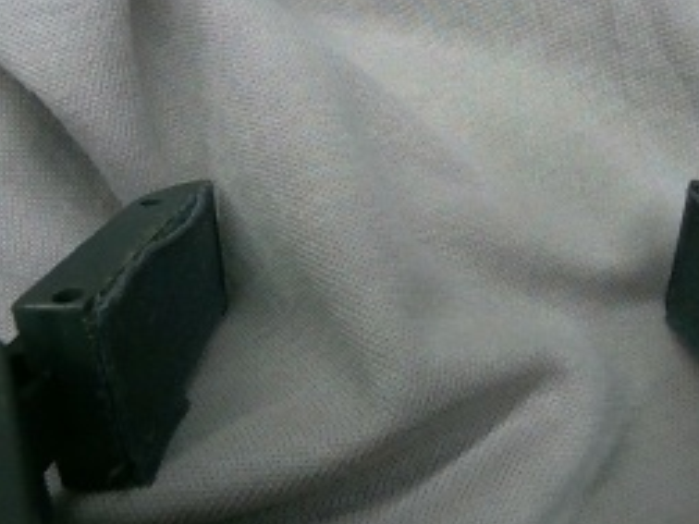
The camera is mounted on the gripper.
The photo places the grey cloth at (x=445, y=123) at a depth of one hundred five millimetres.
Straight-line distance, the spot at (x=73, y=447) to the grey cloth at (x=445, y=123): seventy-four millimetres.
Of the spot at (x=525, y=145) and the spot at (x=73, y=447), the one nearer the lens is the spot at (x=73, y=447).
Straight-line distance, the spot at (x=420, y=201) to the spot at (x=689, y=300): forty-three millimetres.
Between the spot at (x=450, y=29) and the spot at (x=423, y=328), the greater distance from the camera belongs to the spot at (x=450, y=29).
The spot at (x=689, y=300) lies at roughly eighty-five millimetres from the camera.
